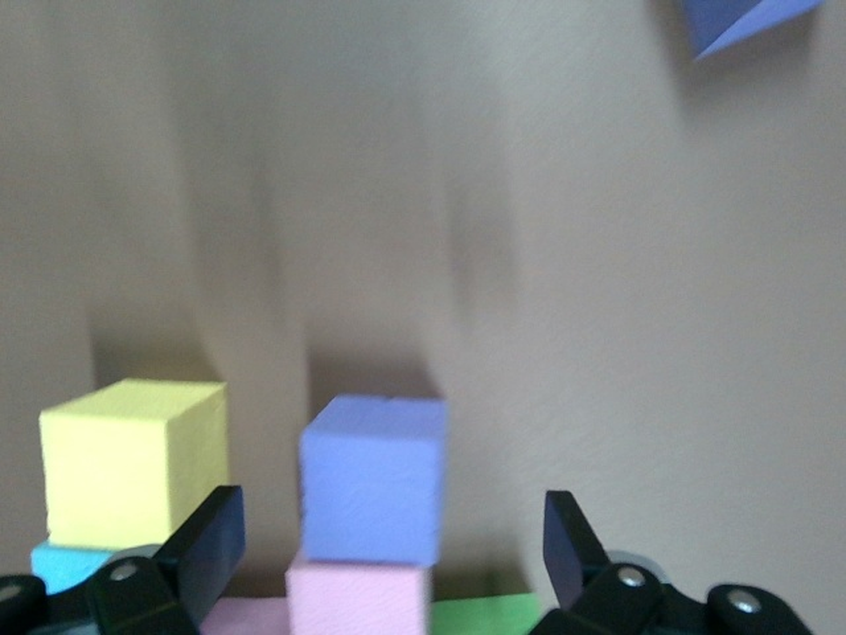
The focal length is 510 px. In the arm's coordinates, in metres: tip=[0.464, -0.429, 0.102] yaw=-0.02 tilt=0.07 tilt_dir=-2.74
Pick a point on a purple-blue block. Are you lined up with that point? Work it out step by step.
Purple-blue block: pixel (372, 450)
Where the gripper would land: (410, 457)
Error right in the picture ≈ -0.016 m
Error up in the picture ≈ 0.004 m
Picture right, in the arm's axes = (cos(yaw), sin(yaw)) = (cos(-0.02), sin(-0.02)) = (1.000, -0.020)
Picture up, in the arm's axes = (-sin(yaw), cos(yaw)) = (0.020, 1.000)
Move = error right × picture right + error up × picture up = -0.016 × (1.000, -0.020) + 0.004 × (0.020, 1.000) = (-0.016, 0.004) m
Target = tip + move = (0.464, -0.429) + (-0.016, 0.004) = (0.448, -0.425) m
Distance to move = √((-0.016)² + 0.004²) = 0.016 m
Lined up (within 0.02 m)? 0.016 < 0.02, so yes
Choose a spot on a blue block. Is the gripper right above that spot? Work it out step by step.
Blue block: pixel (62, 568)
Where the gripper would land: (410, 457)
Error right in the picture ≈ -0.155 m
Error up in the picture ≈ -0.049 m
Picture right, in the arm's axes = (cos(yaw), sin(yaw)) = (cos(-0.02), sin(-0.02)) = (1.000, -0.020)
Picture up, in the arm's axes = (-sin(yaw), cos(yaw)) = (0.020, 1.000)
Move = error right × picture right + error up × picture up = -0.155 × (1.000, -0.020) + (-0.049) × (0.020, 1.000) = (-0.156, -0.046) m
Target = tip + move = (0.464, -0.429) + (-0.156, -0.046) = (0.308, -0.475) m
Distance to move = √((-0.156)² + (-0.046)²) = 0.163 m
Lined up (within 0.02 m)? 0.163 ≥ 0.02, so no
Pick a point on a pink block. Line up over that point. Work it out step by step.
Pink block: pixel (350, 598)
Where the gripper would land: (410, 457)
Error right in the picture ≈ -0.027 m
Error up in the picture ≈ -0.062 m
Picture right, in the arm's axes = (cos(yaw), sin(yaw)) = (cos(-0.02), sin(-0.02)) = (1.000, -0.020)
Picture up, in the arm's axes = (-sin(yaw), cos(yaw)) = (0.020, 1.000)
Move = error right × picture right + error up × picture up = -0.027 × (1.000, -0.020) + (-0.062) × (0.020, 1.000) = (-0.028, -0.061) m
Target = tip + move = (0.464, -0.429) + (-0.028, -0.061) = (0.436, -0.490) m
Distance to move = √((-0.028)² + (-0.061)²) = 0.067 m
Lined up to begin with (within 0.02 m)? 0.067 ≥ 0.02, so no
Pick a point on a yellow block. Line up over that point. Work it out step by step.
Yellow block: pixel (134, 450)
Where the gripper would land: (410, 457)
Error right in the picture ≈ -0.121 m
Error up in the picture ≈ 0.003 m
Picture right, in the arm's axes = (cos(yaw), sin(yaw)) = (cos(-0.02), sin(-0.02)) = (1.000, -0.020)
Picture up, in the arm's axes = (-sin(yaw), cos(yaw)) = (0.020, 1.000)
Move = error right × picture right + error up × picture up = -0.121 × (1.000, -0.020) + 0.003 × (0.020, 1.000) = (-0.121, 0.005) m
Target = tip + move = (0.464, -0.429) + (-0.121, 0.005) = (0.343, -0.424) m
Distance to move = √((-0.121)² + 0.005²) = 0.121 m
Lined up to begin with (within 0.02 m)? 0.121 ≥ 0.02, so no
